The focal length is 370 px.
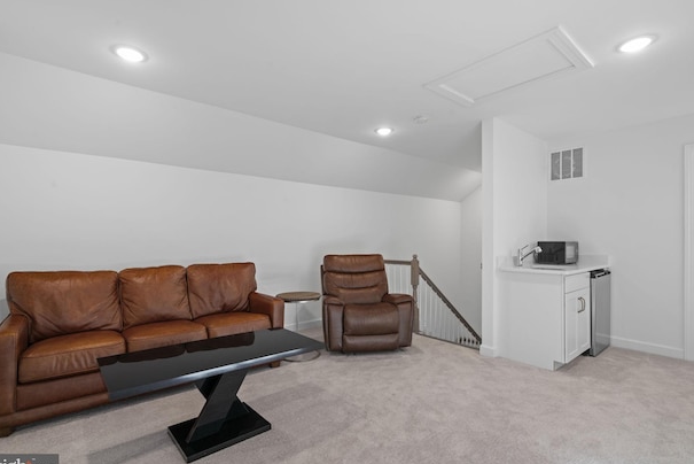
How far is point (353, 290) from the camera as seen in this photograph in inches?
167

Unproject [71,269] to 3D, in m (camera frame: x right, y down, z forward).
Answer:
(-2.56, 0.35, 3.39)

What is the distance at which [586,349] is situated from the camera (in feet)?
12.1

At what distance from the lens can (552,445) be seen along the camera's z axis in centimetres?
211

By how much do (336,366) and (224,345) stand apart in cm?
132

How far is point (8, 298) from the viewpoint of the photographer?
277 centimetres

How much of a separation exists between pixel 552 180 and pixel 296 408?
406 cm

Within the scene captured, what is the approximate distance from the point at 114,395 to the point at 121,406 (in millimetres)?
1265

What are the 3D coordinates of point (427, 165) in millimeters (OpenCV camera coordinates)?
(1240, -1019, 5659)

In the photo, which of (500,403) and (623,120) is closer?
(500,403)

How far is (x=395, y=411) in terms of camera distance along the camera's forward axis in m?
2.52

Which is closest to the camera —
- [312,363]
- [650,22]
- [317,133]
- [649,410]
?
[650,22]

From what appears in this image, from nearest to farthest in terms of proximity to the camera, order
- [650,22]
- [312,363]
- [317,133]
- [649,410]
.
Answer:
1. [650,22]
2. [649,410]
3. [312,363]
4. [317,133]

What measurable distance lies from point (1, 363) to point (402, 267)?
15.9 feet

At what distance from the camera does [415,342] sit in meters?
4.23

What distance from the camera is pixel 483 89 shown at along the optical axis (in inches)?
121

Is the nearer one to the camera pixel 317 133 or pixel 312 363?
pixel 312 363

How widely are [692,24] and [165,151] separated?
4.21m

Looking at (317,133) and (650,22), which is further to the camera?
(317,133)

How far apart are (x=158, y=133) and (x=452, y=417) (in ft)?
11.6

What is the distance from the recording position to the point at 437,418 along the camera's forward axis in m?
2.43

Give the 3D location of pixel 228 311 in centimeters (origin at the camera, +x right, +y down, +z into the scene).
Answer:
(-119, 80, 366)

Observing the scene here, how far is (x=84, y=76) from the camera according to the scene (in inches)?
113
